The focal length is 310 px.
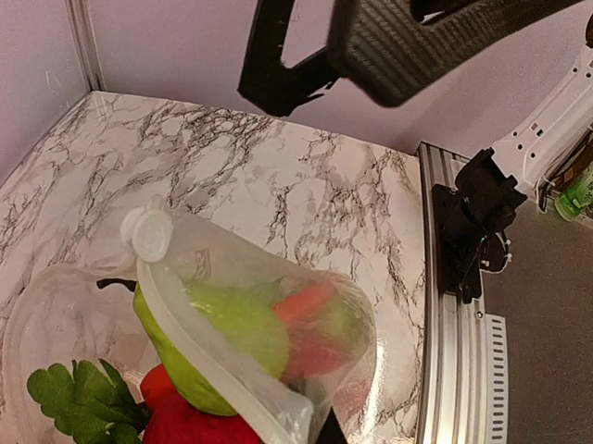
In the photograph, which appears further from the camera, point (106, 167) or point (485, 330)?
point (106, 167)

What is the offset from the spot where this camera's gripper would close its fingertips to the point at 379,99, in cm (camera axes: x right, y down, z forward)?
(1.1, -7.3, -4.8)

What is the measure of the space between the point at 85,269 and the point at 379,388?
0.38 meters

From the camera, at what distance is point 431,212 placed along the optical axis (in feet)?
1.51

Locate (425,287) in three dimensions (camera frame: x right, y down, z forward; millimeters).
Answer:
(164, 79, 391)

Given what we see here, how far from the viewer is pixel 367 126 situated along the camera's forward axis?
56.1cm

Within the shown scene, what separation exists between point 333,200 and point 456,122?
29.9 cm

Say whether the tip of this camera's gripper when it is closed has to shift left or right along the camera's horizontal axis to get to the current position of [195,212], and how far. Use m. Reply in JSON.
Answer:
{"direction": "left", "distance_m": 0.144}

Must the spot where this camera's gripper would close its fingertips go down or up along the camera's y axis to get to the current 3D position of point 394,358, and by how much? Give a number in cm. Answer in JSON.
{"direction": "down", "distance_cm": 9.5}

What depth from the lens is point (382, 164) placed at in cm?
51.2

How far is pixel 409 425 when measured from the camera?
281 mm

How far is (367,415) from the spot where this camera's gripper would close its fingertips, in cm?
25.0

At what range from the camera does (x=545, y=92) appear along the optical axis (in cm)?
41.1

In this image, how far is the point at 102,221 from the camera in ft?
1.21

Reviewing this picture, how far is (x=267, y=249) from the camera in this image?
0.39 m

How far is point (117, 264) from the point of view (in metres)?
0.34

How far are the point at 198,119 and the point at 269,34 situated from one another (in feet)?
1.61

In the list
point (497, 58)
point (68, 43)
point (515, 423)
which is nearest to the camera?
point (515, 423)

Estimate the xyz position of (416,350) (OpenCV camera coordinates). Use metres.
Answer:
(0.135, 0.144, 0.334)

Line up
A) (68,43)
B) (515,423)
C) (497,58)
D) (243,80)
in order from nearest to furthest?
(243,80) < (515,423) < (497,58) < (68,43)

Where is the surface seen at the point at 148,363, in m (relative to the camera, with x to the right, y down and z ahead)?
(-0.163, 0.143, 0.283)

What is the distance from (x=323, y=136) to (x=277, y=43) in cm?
47.1

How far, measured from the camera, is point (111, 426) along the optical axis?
132 millimetres

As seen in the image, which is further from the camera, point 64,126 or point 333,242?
point 64,126

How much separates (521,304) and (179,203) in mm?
525

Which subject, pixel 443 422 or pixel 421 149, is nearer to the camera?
pixel 443 422

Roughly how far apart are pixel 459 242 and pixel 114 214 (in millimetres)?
483
